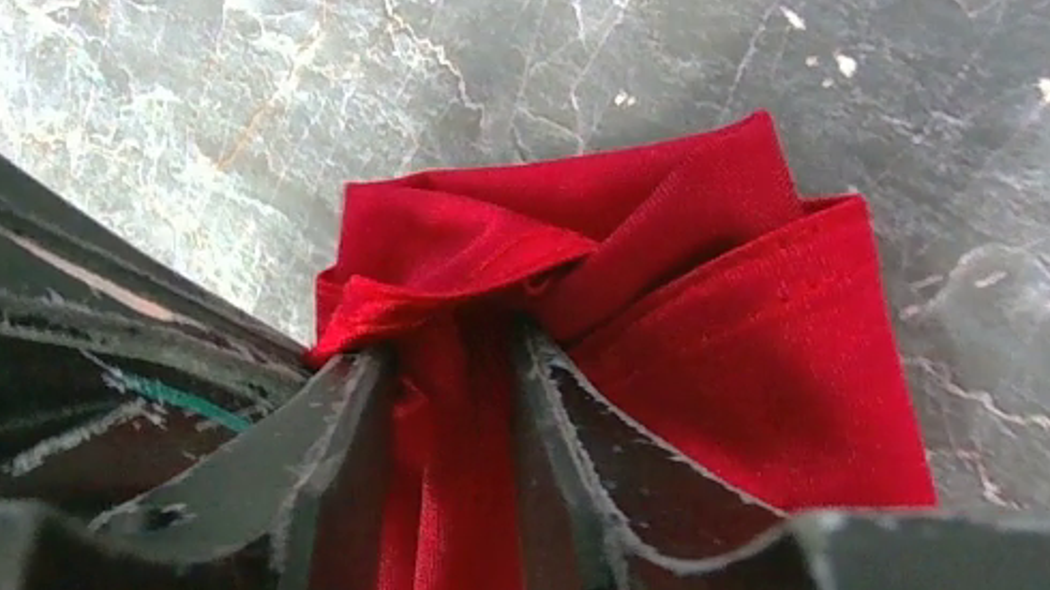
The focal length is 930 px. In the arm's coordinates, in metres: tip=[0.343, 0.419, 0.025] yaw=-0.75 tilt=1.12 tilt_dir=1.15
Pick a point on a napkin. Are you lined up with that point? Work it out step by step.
Napkin: at (753, 320)
Going straight down, the gripper lands at: (448, 343)
Gap right in the image: about 0.048 m
Gap up in the image: about 0.003 m
Image right, in the arm's axes = (cos(yaw), sin(yaw)) = (cos(-0.75), sin(-0.75)) = (0.732, -0.682)
Image up, in the arm's axes = (-sin(yaw), cos(yaw)) = (0.682, 0.732)
Move = gap right * image right + gap up * image up = 0.048 * (0.732, -0.682) + 0.003 * (0.682, 0.732) = (0.037, -0.031) m
Target = tip + move = (0.343, 0.419) + (0.037, -0.031) = (0.380, 0.388) m
Length of the move = sqrt(0.037^2 + (-0.031)^2) = 0.048 m
Lined up (within 0.02 m)? 0.048 >= 0.02, so no
